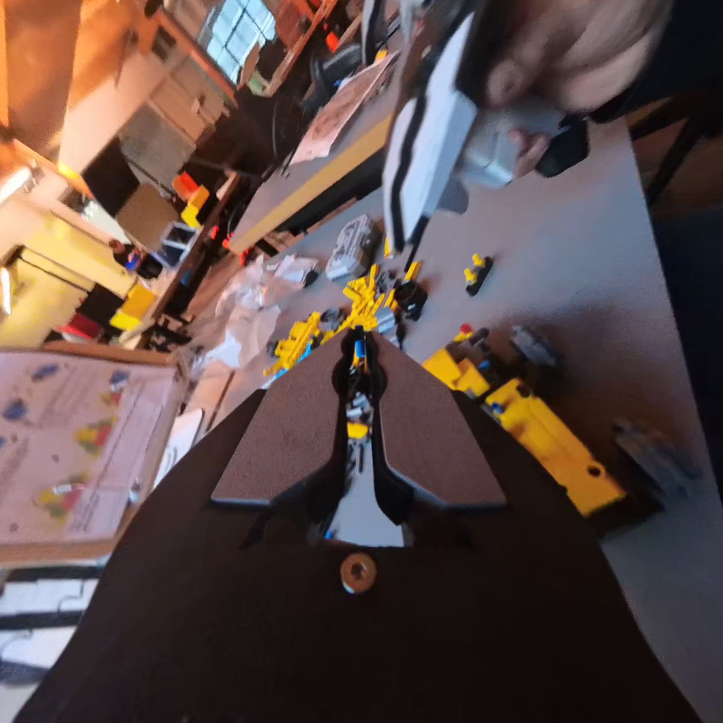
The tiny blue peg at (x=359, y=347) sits 13.2 cm from the camera.
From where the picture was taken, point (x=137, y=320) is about 172.8 cm away.
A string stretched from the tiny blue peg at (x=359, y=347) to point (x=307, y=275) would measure 41.6 cm.
